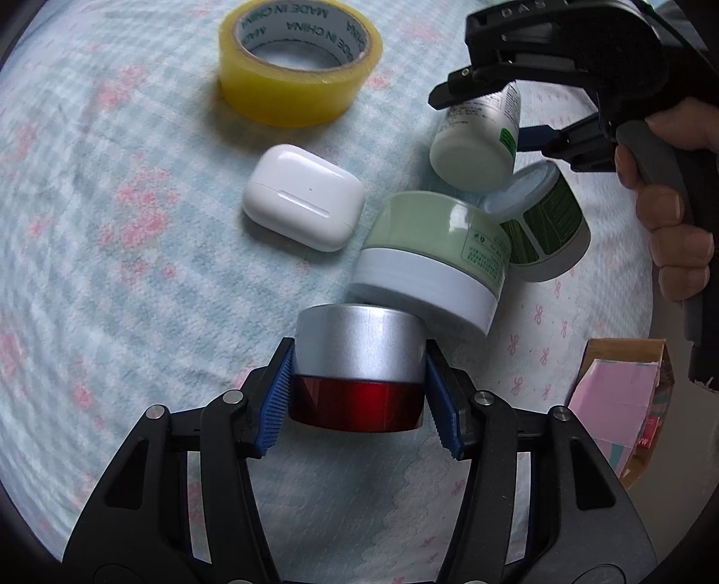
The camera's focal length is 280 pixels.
The actual distance between the earbud case at [304, 202] and the tape at [301, 63] is close to 10.6 cm.
Taking the earbud case at [304, 202] as the reference, the tape at [301, 63] is farther away by 2.1 cm.
The spot at [351, 390] is at a depth of 8.5 cm.
As the crow flies, the red jar at [357, 382] to the spot at [274, 167] is 9.2 cm.
The spot at [274, 167] is at a depth of 10.9 cm.
The front-to-back separation from the red jar at [357, 382] back to the spot at [221, 97] is 2.7 cm.
